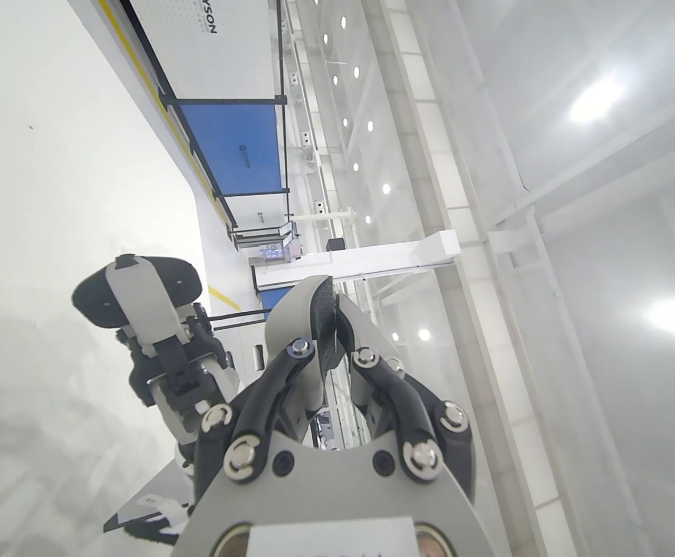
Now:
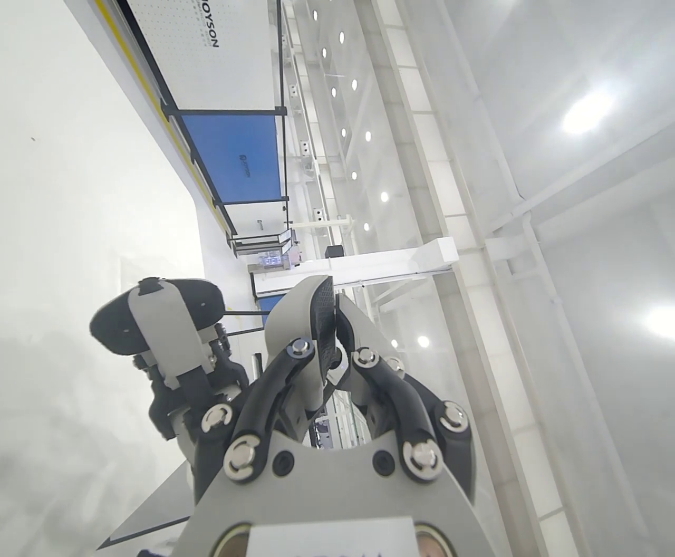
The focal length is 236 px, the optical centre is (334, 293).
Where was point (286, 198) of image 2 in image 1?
[286, 190]
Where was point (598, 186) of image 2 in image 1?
[603, 178]
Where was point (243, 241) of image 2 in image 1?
[244, 234]
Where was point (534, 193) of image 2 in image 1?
[539, 184]
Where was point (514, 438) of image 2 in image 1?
[513, 429]
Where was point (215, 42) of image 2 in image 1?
[213, 28]
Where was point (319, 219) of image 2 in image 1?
[320, 211]
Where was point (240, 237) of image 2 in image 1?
[240, 229]
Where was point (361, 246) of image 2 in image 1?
[362, 239]
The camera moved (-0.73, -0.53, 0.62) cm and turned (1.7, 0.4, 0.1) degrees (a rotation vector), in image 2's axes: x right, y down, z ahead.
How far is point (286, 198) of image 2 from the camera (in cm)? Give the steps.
In image 1: (286, 190)
Lens distortion: small
Corrected for the turn = (286, 190) rotated by (-1.7, -0.4, -0.1) degrees = (285, 198)
Shift in x = 285 - 286 = -1 px, too small to triangulate
Depth by eye ≈ 321.8 cm
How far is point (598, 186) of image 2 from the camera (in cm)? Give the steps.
In image 1: (603, 178)
Lens distortion: too large to triangulate
Depth by eye ≈ 228.5 cm
